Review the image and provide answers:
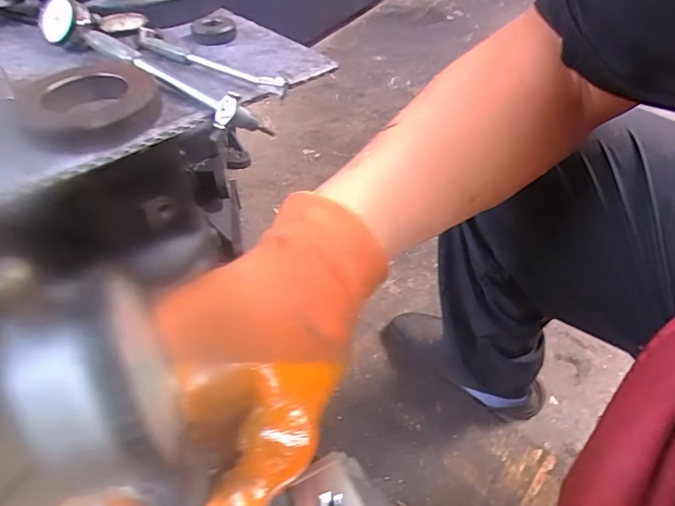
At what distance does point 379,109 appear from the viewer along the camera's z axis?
4.749ft

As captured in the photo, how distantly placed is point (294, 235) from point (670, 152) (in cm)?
32.4

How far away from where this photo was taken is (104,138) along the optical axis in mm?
407

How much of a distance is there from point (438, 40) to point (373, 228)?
1.725 m

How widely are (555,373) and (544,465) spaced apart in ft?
0.522

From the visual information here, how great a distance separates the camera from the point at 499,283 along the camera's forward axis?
1.574ft

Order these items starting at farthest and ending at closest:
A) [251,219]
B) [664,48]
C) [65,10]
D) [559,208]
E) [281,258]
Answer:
[251,219], [65,10], [559,208], [664,48], [281,258]

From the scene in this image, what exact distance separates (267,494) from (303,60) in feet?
1.501

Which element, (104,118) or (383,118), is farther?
(383,118)

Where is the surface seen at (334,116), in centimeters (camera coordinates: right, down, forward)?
(-0.7, -39.6, 138.3)

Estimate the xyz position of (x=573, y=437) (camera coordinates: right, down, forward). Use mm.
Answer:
(344, 270, 686)

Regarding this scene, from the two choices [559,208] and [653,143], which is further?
[559,208]

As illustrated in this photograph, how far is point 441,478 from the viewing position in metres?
0.652

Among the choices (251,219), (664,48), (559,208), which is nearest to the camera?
(664,48)

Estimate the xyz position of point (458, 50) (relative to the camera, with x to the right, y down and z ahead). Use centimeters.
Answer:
(44.9, -75.0, 176.6)

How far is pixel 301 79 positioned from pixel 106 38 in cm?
21.4

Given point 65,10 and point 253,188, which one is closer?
point 65,10

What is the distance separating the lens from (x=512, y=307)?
52.1 cm

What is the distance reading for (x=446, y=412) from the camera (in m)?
0.726

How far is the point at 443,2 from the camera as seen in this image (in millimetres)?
1968

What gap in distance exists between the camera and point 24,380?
795 mm

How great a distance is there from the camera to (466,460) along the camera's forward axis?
66.8 centimetres

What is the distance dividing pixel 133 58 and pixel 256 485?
17.76 inches
